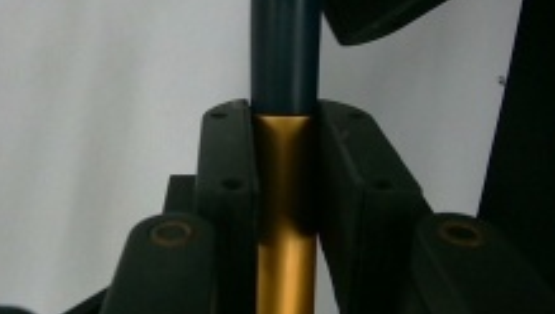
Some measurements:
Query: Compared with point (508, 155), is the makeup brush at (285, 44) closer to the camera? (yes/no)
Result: Yes.
